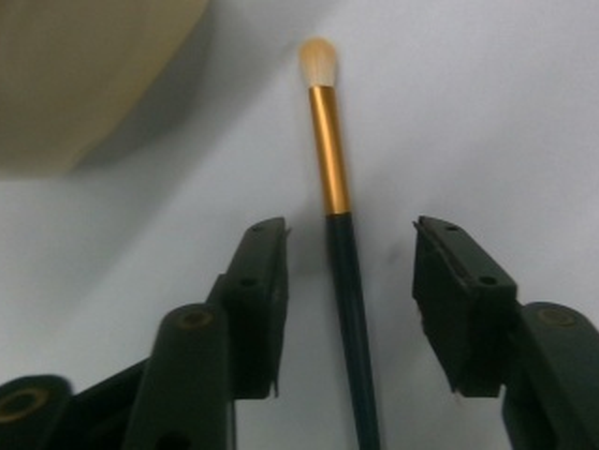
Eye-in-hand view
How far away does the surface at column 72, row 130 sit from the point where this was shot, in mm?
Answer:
97 millimeters.
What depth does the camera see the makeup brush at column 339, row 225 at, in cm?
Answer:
11.5 centimeters.
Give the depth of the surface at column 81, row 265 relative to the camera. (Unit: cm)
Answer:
12.1 centimeters.
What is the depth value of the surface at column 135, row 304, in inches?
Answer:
4.8 inches.
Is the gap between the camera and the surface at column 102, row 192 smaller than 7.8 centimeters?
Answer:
No.
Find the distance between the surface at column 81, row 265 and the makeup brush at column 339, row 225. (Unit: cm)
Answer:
7.7 centimeters.
